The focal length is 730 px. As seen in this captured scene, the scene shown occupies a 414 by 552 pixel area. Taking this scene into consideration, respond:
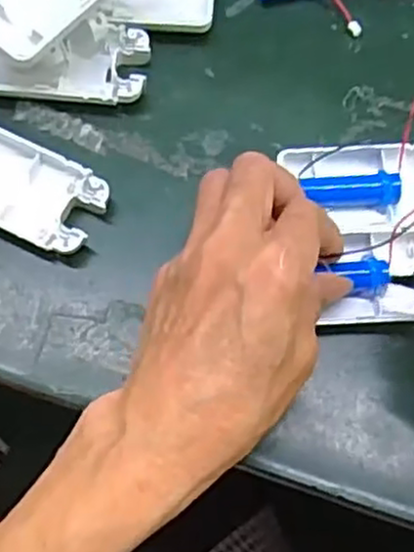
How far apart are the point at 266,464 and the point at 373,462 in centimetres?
4.8

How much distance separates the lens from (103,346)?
33.9cm

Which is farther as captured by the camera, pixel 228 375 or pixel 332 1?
pixel 332 1

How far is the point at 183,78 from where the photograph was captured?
387 millimetres

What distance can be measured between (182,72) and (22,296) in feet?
0.475

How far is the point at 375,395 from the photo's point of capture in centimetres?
33.4

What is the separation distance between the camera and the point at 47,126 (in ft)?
1.235

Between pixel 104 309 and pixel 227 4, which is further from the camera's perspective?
pixel 227 4

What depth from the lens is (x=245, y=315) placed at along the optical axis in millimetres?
261

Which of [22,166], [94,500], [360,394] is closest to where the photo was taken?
[94,500]

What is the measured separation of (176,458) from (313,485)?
0.291ft

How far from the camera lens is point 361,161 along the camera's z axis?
0.366m

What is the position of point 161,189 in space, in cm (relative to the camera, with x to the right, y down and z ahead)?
(-2.3, -4.4, 37.1)

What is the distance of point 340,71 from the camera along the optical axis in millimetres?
388

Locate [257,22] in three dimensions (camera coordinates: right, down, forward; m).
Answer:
(0.027, -0.136, 0.397)

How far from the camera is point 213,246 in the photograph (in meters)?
0.274

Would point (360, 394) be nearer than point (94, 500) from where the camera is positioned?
No

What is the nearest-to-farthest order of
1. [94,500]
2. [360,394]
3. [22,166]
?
[94,500] < [360,394] < [22,166]

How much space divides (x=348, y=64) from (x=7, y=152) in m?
0.183

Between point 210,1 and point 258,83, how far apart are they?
0.053m

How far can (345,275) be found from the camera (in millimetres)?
337

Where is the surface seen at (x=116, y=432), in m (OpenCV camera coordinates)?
(-0.033, 0.058, 0.266)

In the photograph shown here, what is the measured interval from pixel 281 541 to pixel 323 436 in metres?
0.340
